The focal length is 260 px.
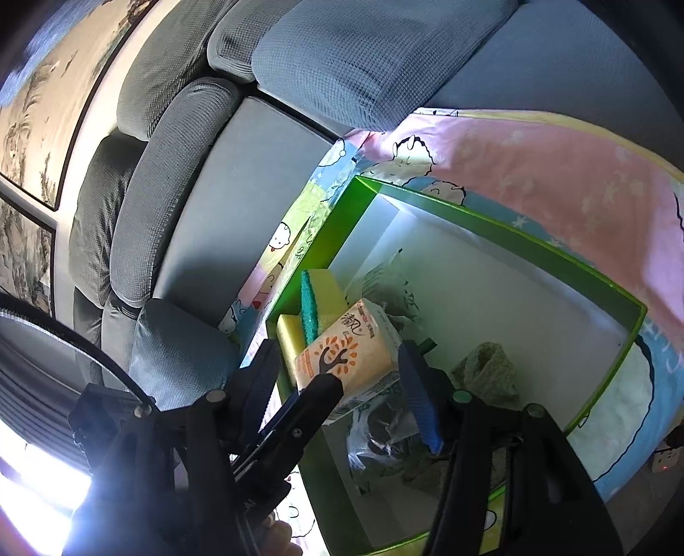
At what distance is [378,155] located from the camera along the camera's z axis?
0.459 meters

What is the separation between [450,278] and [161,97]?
0.750m

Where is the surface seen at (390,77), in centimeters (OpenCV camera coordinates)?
(7.3, -31.0, 31.2)

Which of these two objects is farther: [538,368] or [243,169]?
[243,169]

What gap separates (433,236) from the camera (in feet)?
0.739

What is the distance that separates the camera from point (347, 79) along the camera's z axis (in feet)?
1.054

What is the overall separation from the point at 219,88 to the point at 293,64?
216mm

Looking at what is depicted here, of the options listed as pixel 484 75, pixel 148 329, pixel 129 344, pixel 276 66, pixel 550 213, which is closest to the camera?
pixel 550 213

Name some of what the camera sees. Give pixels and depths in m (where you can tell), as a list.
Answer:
- clear plastic bag (381,432)
- box (505,227): 0.100 m
- sponges (314,310): 0.182 m

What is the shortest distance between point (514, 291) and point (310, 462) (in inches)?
7.14

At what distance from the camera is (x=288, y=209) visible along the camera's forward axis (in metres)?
0.588

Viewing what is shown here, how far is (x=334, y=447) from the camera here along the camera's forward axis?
17.4 centimetres

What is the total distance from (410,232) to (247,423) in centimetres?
22.6

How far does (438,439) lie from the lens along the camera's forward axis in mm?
64

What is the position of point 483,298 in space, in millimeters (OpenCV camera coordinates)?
(98, 14, 164)

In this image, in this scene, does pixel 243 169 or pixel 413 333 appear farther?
pixel 243 169

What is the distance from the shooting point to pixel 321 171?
0.537 metres

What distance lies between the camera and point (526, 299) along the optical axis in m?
0.136
